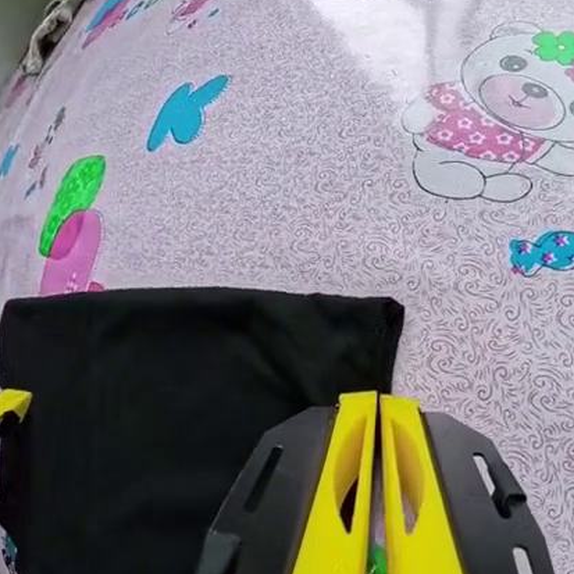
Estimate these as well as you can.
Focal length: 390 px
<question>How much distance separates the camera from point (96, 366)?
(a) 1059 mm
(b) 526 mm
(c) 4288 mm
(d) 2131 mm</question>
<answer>b</answer>
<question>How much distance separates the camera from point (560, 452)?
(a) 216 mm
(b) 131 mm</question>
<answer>a</answer>
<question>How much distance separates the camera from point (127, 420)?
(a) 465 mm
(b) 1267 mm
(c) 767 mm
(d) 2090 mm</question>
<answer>a</answer>
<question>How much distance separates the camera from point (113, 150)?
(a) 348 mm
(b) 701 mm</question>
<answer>b</answer>
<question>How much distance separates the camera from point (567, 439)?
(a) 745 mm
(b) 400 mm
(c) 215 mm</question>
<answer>c</answer>
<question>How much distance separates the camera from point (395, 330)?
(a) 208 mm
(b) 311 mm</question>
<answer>b</answer>
